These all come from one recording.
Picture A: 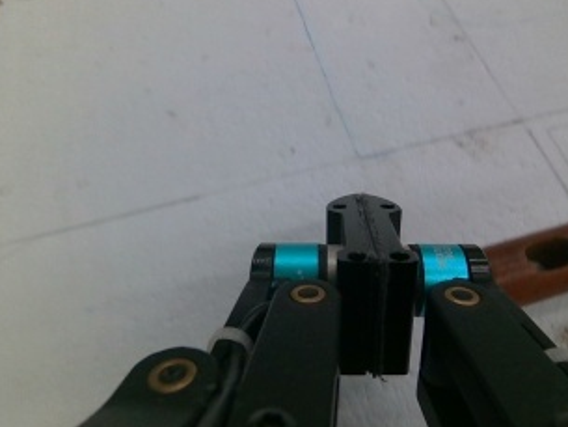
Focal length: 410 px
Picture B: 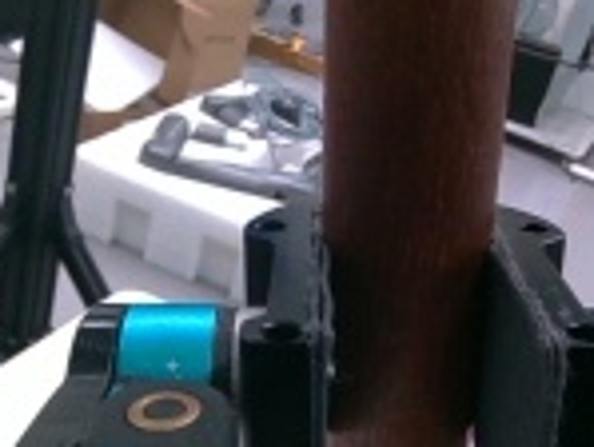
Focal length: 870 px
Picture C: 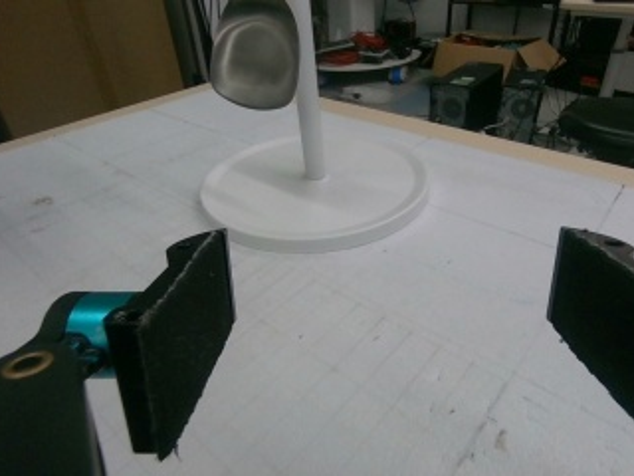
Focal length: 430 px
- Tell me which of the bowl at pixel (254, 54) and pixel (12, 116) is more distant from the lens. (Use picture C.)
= pixel (12, 116)
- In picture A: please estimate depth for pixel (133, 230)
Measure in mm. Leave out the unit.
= 137
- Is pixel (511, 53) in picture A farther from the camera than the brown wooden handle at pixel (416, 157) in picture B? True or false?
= True
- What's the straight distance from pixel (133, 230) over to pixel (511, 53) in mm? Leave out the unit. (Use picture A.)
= 162
